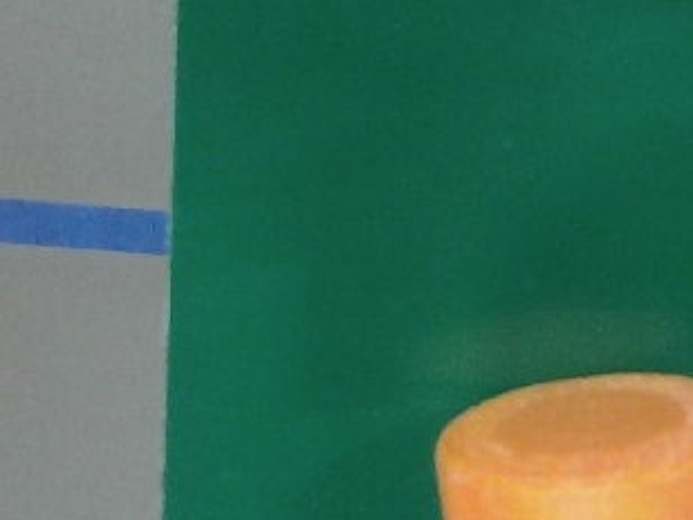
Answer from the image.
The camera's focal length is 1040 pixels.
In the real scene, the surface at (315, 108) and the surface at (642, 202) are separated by 5.2cm, point to point.
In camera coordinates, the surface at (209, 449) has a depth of 17.1cm.
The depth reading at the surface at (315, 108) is 16.0cm.
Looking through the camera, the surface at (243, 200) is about 16.3cm away.
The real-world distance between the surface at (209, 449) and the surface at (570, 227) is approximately 6.7cm.
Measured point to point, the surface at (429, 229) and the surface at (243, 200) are 2.9cm apart.
